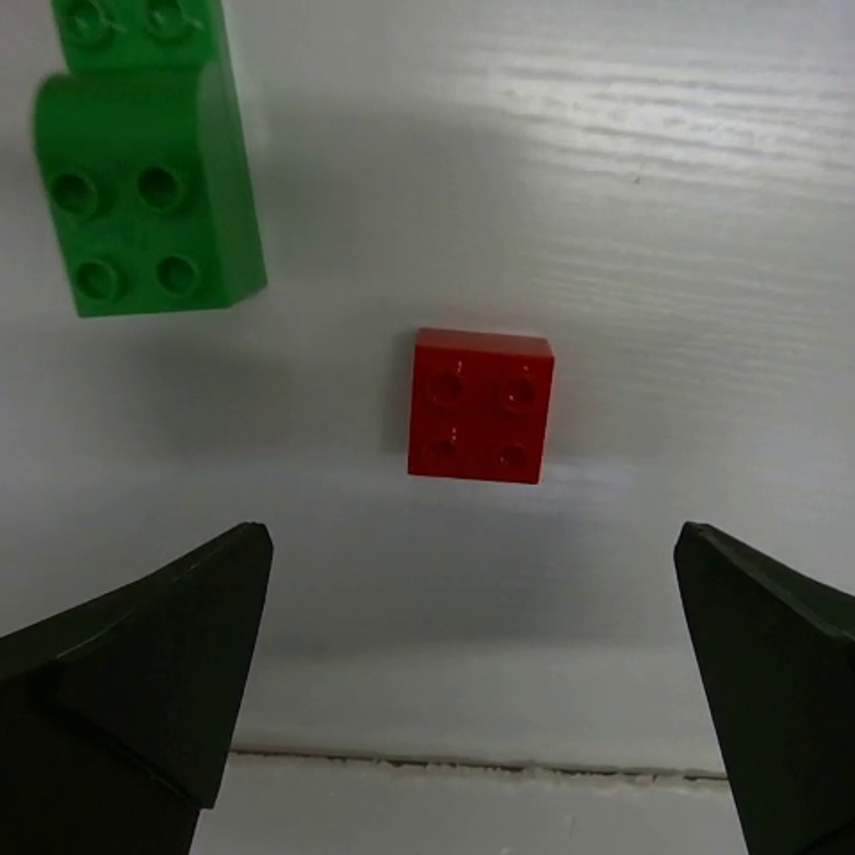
In a copy of this image mirrored top-to-bottom, is the red square brick at x=480, y=407 to the right or left of the green brick at x=148, y=187? Answer: Right.
To crop this photo so the green brick at x=148, y=187 stays in but the red square brick at x=480, y=407 is cut off, which side should I trim from, left or right? Answer: Right.
If the items were listed from top to bottom as they appear in the image, would the red square brick at x=480, y=407 come before the green brick at x=148, y=187? Answer: No.
In image coordinates where y increases downward, which object has the smaller y value: the green brick at x=148, y=187 or the red square brick at x=480, y=407? Answer: The green brick.
